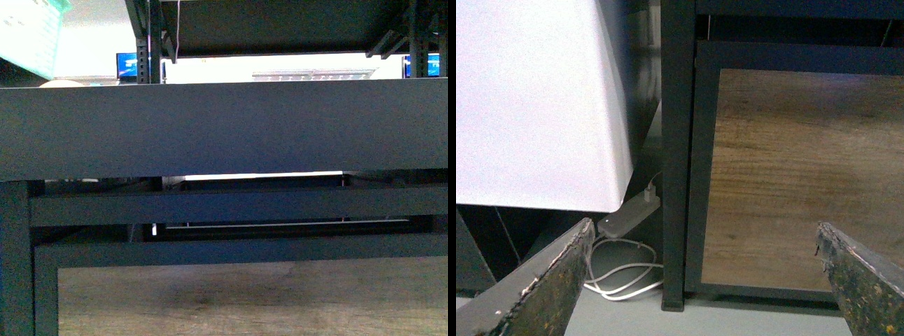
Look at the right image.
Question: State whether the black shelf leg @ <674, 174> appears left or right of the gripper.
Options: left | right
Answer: left

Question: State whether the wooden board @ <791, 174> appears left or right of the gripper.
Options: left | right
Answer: right

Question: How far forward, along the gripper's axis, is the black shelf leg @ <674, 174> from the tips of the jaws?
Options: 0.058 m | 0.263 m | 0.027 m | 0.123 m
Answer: 0.263 m

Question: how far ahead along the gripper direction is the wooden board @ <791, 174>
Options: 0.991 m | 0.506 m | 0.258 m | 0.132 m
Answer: 0.258 m

